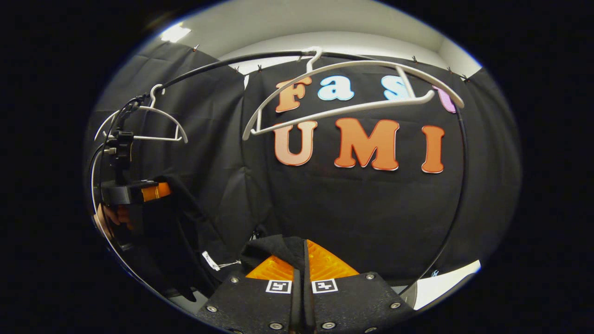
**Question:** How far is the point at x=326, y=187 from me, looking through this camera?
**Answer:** It's 92.7 centimeters away.

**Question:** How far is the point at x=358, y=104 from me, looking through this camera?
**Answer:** It's 80.0 centimeters away.

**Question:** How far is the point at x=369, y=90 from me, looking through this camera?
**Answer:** It's 75.3 centimeters away.

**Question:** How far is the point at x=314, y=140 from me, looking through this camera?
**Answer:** It's 98.7 centimeters away.

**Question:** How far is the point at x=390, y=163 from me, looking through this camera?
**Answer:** It's 73.9 centimeters away.

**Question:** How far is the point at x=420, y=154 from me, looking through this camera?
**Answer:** It's 64.0 centimeters away.

